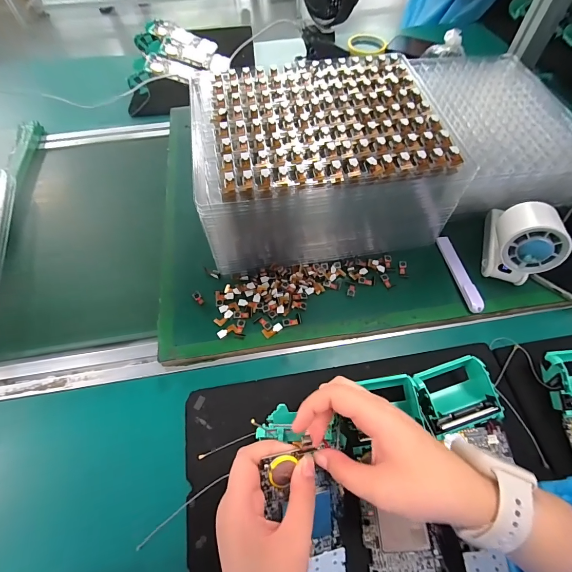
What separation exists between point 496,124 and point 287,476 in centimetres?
53.6

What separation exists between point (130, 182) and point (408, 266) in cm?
51.9

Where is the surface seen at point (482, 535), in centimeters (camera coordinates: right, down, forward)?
(12.4, 15.7, 20.5)

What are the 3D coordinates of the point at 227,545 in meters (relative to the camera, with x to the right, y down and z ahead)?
(-0.039, 0.174, 0.218)

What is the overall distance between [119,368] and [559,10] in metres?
0.860

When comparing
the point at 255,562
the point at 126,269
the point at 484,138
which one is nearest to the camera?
the point at 255,562

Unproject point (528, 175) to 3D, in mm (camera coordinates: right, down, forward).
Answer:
(320, -146, 430)

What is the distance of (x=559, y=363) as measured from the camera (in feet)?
1.063

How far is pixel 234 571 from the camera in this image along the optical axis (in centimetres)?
21.3

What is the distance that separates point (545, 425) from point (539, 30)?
637mm

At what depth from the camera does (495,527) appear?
0.202 meters

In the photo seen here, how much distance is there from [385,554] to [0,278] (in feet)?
1.753

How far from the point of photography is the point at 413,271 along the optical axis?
1.375 feet

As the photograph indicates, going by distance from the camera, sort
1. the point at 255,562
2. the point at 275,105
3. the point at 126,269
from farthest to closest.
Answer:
the point at 126,269 > the point at 275,105 > the point at 255,562

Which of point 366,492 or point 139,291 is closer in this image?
point 366,492

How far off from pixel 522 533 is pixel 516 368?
20.6 cm

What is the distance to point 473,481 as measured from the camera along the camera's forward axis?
211 mm

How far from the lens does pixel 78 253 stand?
1.649 feet

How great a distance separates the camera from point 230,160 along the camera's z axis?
328 mm

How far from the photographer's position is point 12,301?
41.4 cm

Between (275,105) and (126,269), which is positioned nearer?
(275,105)

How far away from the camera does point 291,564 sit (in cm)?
21.3

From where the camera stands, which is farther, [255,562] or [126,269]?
[126,269]
